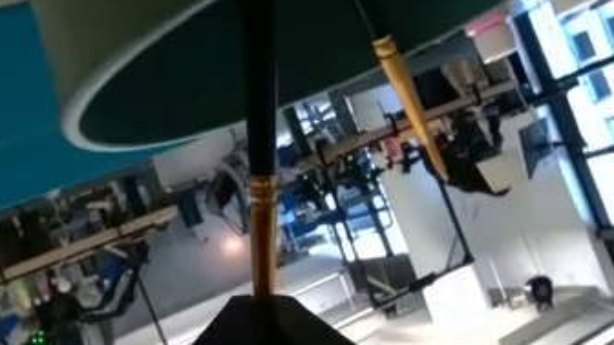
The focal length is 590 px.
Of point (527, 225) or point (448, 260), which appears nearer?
point (448, 260)

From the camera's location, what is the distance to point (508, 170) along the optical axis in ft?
12.834

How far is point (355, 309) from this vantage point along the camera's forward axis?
14.673 ft

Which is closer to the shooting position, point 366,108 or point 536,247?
point 366,108

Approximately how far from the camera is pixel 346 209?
432.4cm

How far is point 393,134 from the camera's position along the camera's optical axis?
3.404 m

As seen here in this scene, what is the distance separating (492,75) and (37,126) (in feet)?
12.570

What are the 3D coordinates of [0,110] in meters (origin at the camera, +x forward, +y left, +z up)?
(0.267, 0.144, 0.030)

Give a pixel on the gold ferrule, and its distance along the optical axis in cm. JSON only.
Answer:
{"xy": [260, 249], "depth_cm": 10.1}

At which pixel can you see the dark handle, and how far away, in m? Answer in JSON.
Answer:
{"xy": [258, 84], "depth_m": 0.098}

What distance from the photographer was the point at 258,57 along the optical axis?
0.321 feet

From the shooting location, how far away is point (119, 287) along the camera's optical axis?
3227 mm

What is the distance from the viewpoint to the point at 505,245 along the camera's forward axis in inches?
185.91

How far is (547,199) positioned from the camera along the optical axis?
180.90 inches

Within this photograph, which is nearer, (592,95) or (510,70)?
(510,70)

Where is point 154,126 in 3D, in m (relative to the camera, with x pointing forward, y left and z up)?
(0.144, 0.037, 0.011)

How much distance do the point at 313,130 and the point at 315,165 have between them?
8.30 inches

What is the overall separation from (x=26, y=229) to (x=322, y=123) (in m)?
1.815

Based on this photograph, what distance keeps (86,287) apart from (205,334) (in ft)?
11.001
